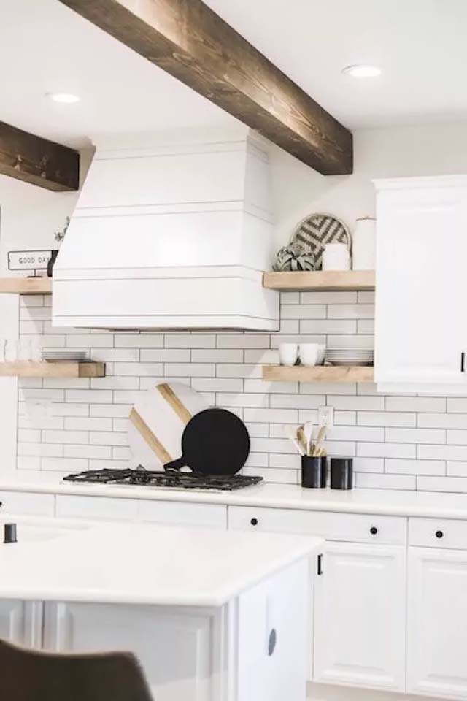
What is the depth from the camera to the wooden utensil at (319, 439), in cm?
542.6
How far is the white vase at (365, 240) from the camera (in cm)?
533.2
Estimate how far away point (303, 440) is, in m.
5.43
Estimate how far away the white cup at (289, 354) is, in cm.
541.0
